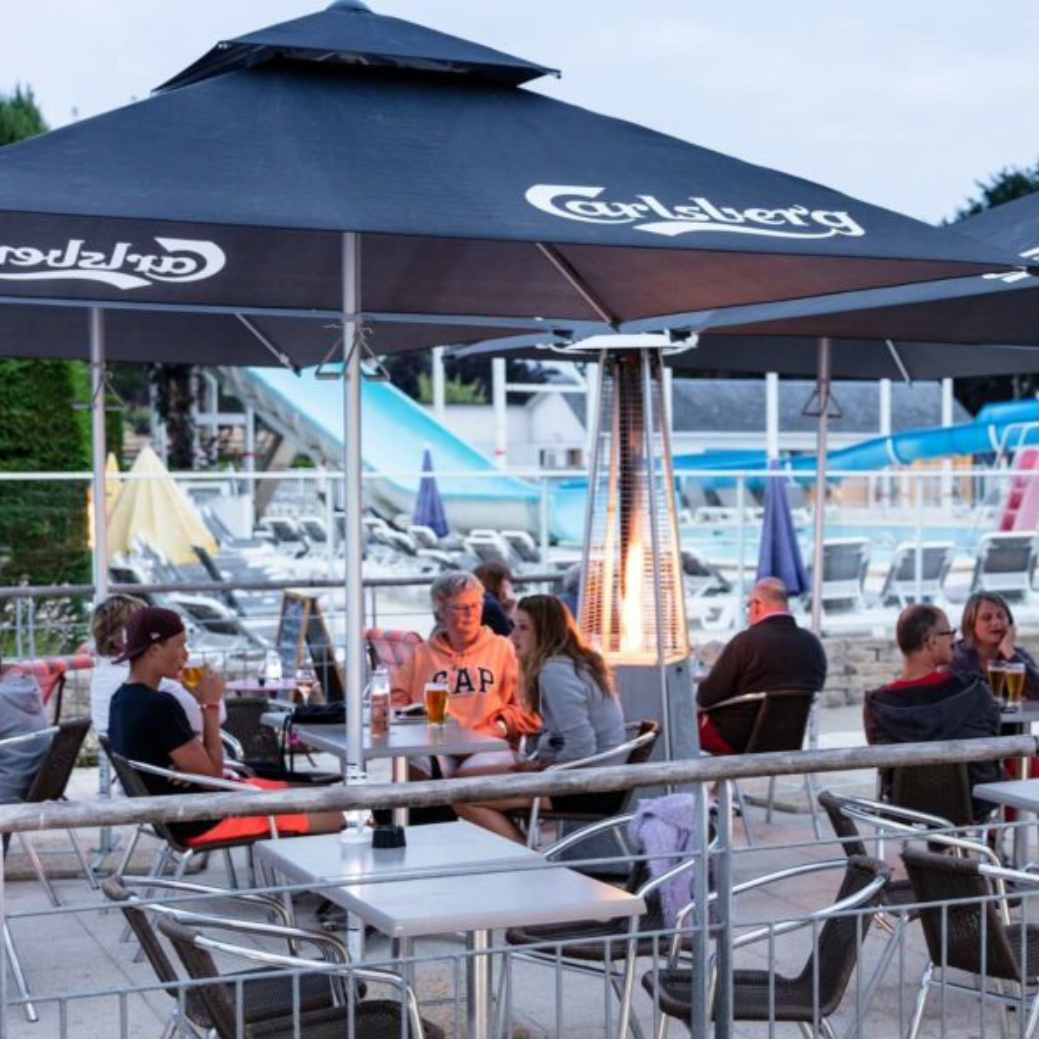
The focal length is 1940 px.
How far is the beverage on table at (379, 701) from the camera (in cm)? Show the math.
Edges: (379, 665), (379, 736)
Real size ≈ 25.7 cm
Apparent size = 736 − 665 = 71 px
Distance from the camera = focal length × real size ÷ apparent size = 1940 × 25.7 ÷ 71 = 702.2 cm
